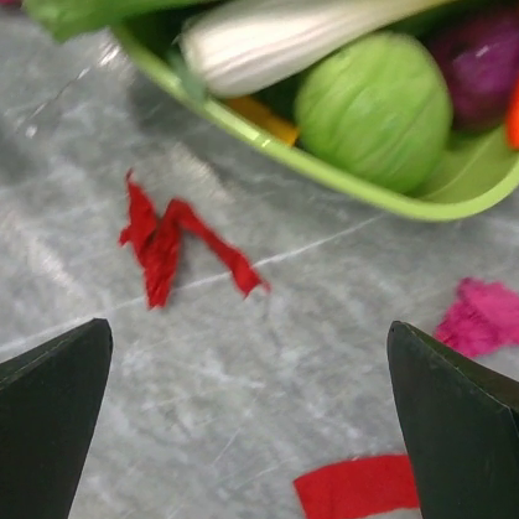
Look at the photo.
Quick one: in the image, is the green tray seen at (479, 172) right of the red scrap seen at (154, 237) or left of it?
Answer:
right
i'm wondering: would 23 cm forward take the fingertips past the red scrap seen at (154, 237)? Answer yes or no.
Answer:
Yes
